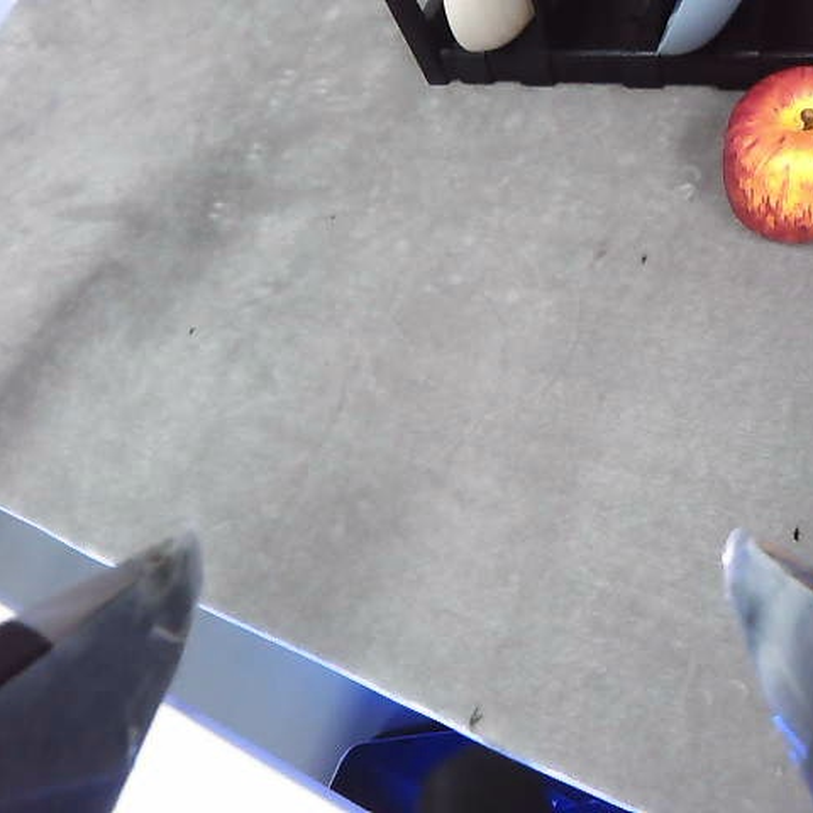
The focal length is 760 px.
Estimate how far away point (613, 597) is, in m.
0.352
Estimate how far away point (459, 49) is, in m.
0.508
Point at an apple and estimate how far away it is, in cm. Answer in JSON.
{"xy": [803, 153], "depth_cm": 33.7}
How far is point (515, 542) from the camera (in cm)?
37.9
